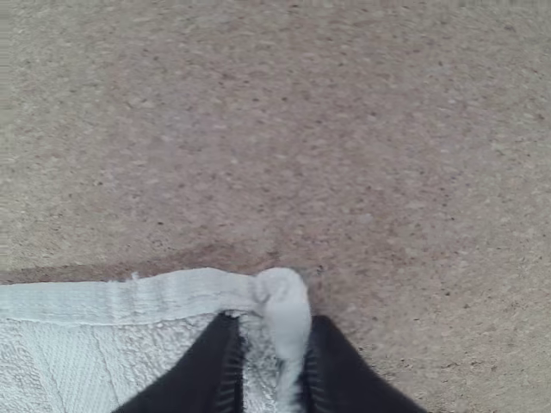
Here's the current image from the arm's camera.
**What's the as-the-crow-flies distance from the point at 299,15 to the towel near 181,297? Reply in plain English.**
roughly 67 millimetres

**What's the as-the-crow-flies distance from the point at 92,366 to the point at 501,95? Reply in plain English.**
roughly 119 millimetres

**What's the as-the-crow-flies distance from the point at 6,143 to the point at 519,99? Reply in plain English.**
roughly 125 millimetres

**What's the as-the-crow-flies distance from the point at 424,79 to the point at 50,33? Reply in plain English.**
roughly 89 millimetres

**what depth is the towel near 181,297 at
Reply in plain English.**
Looks like 102 millimetres.

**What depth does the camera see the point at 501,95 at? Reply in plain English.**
About 96 millimetres.

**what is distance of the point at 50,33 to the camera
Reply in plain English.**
About 94 millimetres from the camera.

